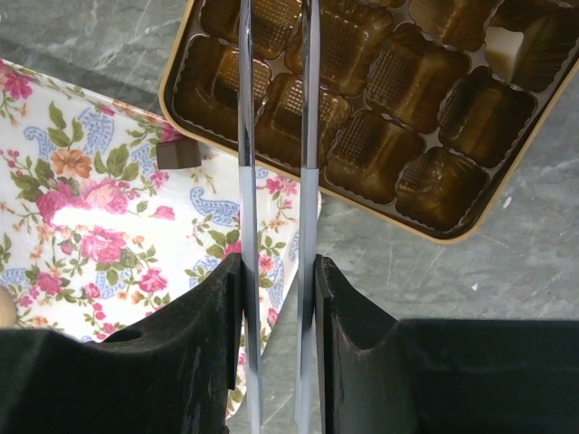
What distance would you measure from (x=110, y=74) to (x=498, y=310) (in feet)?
1.042

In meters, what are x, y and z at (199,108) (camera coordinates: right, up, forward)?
(-0.048, 0.058, 0.210)

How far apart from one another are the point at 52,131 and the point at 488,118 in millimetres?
261

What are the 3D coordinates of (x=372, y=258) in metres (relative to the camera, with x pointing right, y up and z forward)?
(0.059, -0.029, 0.281)

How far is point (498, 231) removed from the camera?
0.275 metres

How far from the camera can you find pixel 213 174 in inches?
10.06

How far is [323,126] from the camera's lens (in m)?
0.237

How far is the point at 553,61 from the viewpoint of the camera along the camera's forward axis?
0.193 m

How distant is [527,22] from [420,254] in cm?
15.5

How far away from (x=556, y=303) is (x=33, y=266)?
38.6 cm

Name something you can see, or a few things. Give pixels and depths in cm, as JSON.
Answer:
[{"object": "gold chocolate box", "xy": [414, 108], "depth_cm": 21.9}]

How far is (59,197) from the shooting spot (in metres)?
0.259

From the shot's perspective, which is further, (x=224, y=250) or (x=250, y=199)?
(x=224, y=250)

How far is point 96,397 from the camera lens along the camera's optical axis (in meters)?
0.043

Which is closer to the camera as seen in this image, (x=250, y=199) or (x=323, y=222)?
(x=250, y=199)

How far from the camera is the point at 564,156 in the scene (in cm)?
25.8

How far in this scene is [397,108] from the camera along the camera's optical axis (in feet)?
0.751

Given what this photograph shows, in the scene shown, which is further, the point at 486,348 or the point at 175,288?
the point at 175,288
